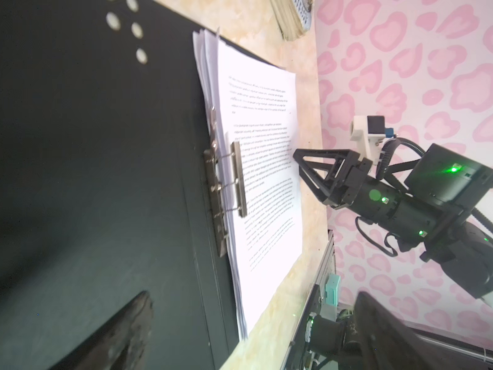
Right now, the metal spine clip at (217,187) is 11.7 centimeters from the gripper tips.
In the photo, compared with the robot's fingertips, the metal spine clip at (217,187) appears higher.
